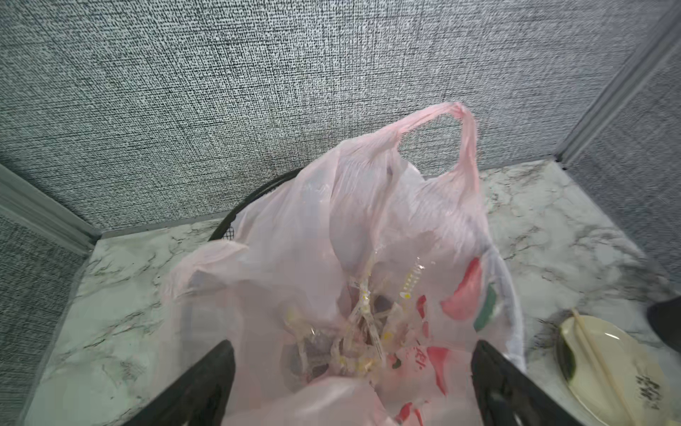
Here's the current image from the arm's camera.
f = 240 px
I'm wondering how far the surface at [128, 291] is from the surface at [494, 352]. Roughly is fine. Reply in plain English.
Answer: The real-world distance between the surface at [494, 352] and the surface at [128, 291] is approximately 564 millimeters.
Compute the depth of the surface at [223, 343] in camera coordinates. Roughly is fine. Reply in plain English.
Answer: The surface at [223, 343] appears at a camera distance of 90 millimeters.
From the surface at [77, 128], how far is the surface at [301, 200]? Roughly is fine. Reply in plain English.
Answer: The vector from the surface at [77, 128] to the surface at [301, 200] has a length of 435 millimeters.
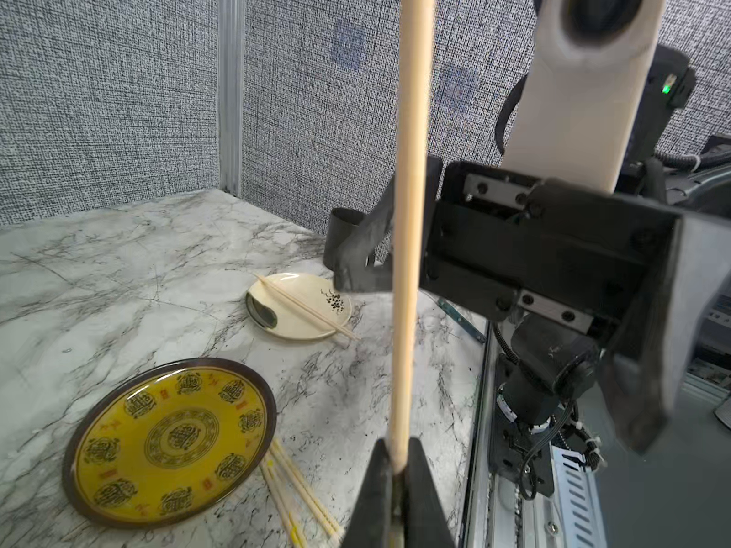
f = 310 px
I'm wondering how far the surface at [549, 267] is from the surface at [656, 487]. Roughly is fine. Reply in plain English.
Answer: The real-world distance between the surface at [656, 487] and the surface at [549, 267] is approximately 426 millimeters.
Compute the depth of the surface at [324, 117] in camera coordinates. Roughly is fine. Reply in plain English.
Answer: The surface at [324, 117] appears at a camera distance of 679 millimeters.
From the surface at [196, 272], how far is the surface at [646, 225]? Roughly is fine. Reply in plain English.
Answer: The vector from the surface at [196, 272] to the surface at [646, 225] has a length of 515 millimeters.
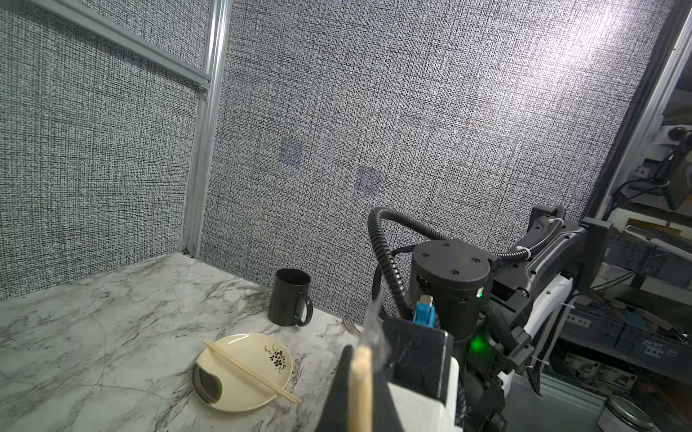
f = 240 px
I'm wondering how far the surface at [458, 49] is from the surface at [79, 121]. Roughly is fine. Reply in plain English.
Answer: The real-world distance between the surface at [79, 121] and the surface at [458, 49] is approximately 792 millimeters.
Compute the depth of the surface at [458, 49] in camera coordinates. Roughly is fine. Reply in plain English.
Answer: The surface at [458, 49] appears at a camera distance of 551 millimeters.
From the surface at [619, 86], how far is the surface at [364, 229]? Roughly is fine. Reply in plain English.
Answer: The vector from the surface at [619, 86] to the surface at [364, 229] has a length of 613 millimeters.
